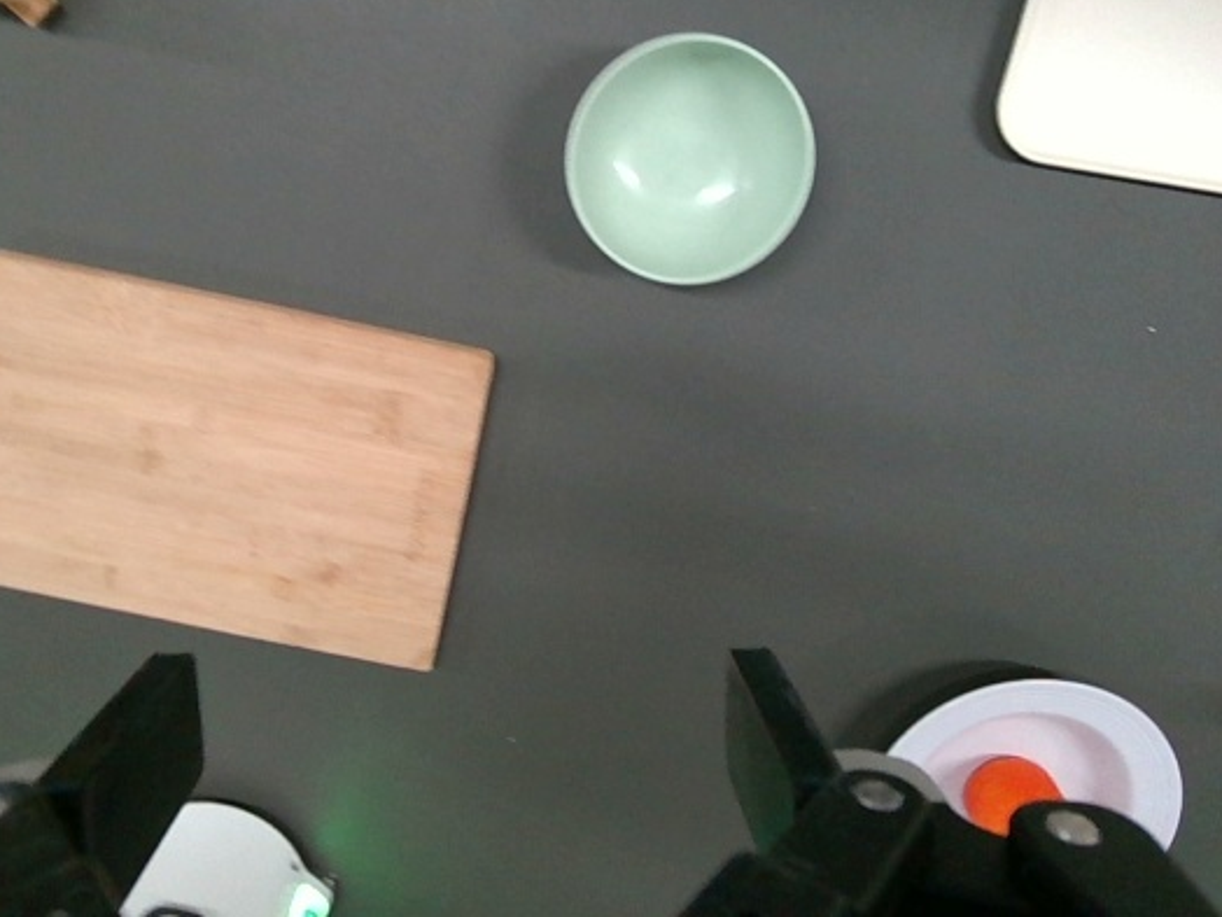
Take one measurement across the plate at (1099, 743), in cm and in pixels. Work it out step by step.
Actual size ≈ 19.5 cm
Edges: (906, 731), (1181, 772)
Size in pixels = √((1181 − 906)² + (772 − 731)²) = 278 px
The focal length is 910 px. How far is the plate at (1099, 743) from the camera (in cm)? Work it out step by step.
Distance from the camera = focal length × actual size / size in pixels = 910 × 19.5 / 278 = 63.8 cm
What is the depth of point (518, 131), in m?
0.549
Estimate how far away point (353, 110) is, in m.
0.549
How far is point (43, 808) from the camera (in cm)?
10.5
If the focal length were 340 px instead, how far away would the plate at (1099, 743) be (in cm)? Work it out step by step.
Distance from the camera = focal length × actual size / size in pixels = 340 × 19.5 / 278 = 23.8 cm
